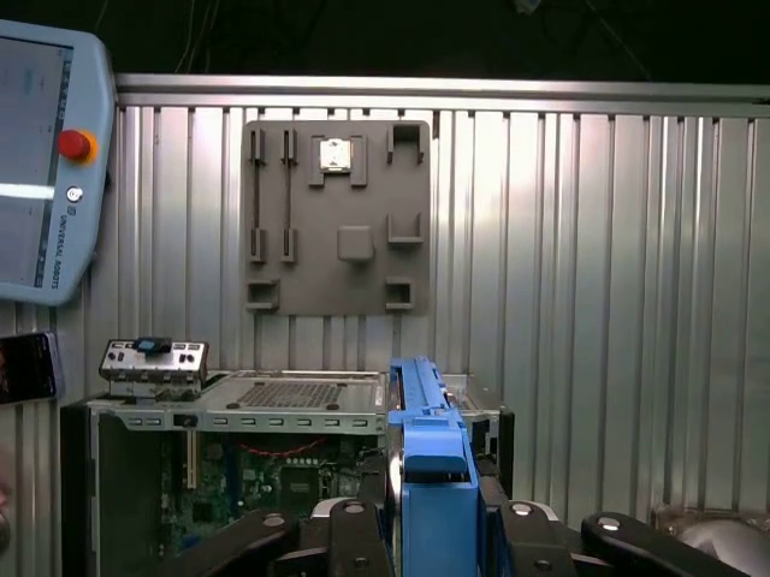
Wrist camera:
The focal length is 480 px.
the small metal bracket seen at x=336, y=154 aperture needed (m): 0.034
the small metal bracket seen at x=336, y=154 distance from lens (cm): 52.0
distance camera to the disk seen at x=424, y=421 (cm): 15.7
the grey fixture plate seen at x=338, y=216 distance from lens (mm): 533
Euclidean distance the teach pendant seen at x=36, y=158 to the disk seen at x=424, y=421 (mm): 559
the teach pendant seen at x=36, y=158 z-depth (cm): 50.9
